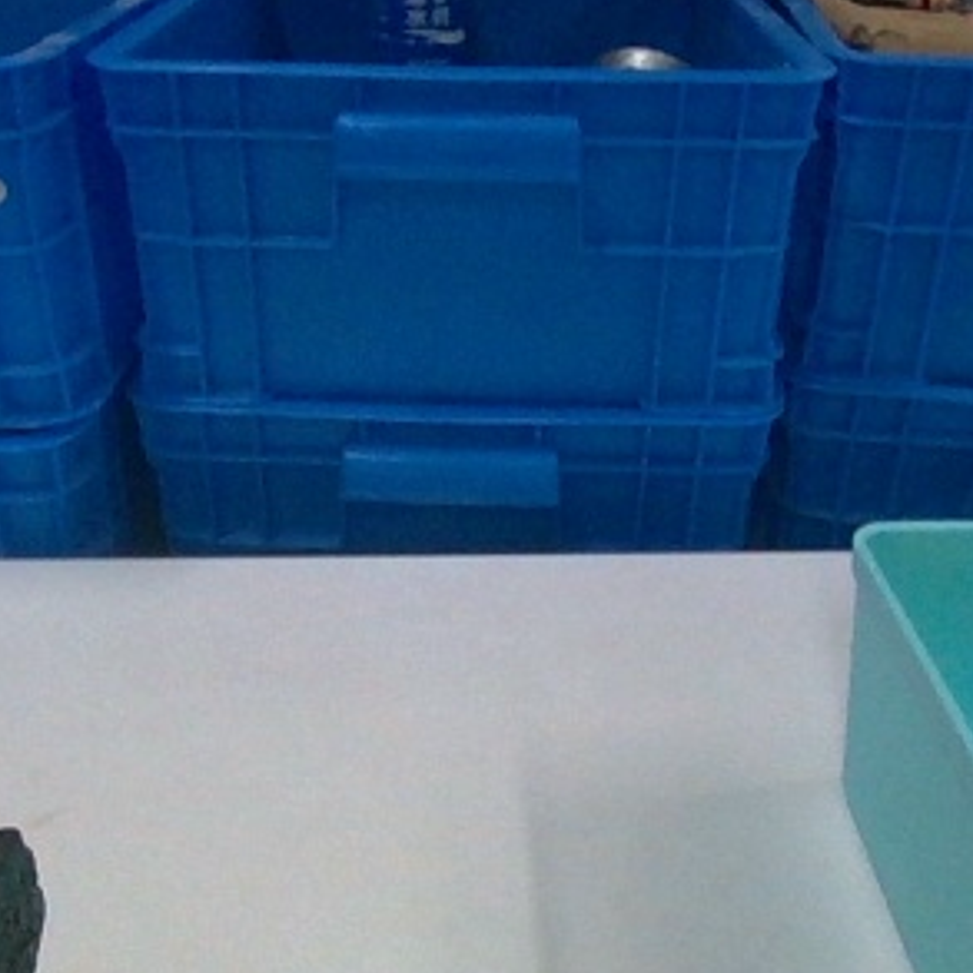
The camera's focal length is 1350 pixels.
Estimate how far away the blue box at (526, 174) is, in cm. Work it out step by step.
Actual size ≈ 28.6 cm
Edge pixels: (127, 174), (795, 174)
Size in the image = 795 − 127 = 668 px
Depth = focal length × actual size ÷ size in the image = 1350 × 28.6 ÷ 668 = 57.8 cm
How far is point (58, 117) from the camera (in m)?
0.55
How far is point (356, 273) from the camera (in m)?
0.60
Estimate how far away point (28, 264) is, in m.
0.56
